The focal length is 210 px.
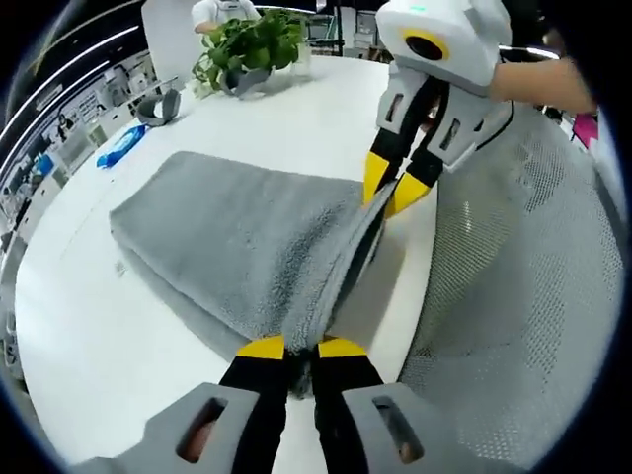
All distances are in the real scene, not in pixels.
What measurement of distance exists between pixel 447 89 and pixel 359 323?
0.645 ft

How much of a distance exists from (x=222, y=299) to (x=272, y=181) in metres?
0.146

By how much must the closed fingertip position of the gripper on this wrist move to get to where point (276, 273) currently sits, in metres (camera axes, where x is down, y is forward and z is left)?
(-0.025, 0.038, 0.023)

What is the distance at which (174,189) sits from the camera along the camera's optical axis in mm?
233

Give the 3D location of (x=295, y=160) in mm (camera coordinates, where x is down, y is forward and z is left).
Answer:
(-110, 274, 17)

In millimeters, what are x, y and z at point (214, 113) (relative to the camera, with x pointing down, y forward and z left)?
(-326, 424, 239)

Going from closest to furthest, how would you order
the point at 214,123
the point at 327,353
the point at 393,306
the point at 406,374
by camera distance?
the point at 327,353 → the point at 406,374 → the point at 393,306 → the point at 214,123

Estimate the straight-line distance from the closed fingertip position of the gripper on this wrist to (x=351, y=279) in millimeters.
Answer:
42

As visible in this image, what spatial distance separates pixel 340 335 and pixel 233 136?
1.160 ft

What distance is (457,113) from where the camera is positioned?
3.81 inches

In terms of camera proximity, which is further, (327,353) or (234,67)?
(234,67)

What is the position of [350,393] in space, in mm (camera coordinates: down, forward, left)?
(51, 55, -14)

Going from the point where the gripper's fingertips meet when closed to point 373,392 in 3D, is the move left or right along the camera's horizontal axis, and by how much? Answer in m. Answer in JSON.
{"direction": "right", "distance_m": 0.025}

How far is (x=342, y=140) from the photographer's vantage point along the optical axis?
0.998ft

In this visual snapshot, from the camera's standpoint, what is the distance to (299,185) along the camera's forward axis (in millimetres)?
229

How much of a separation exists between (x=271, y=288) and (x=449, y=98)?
0.197 metres

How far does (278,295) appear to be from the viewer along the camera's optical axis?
15.2cm

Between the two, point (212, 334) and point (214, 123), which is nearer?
point (212, 334)

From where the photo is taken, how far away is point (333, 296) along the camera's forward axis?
107mm

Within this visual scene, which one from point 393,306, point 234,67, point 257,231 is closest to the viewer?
point 393,306

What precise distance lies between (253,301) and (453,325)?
0.530ft

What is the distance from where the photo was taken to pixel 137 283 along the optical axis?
173 mm

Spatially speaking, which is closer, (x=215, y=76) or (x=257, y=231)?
(x=257, y=231)

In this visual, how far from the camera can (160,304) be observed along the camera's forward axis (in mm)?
161

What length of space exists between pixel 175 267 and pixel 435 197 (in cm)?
31.2

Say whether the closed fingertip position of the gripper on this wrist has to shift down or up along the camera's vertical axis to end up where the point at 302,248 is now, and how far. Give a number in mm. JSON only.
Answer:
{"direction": "up", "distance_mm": 44}

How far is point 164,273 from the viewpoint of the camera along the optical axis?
167 mm
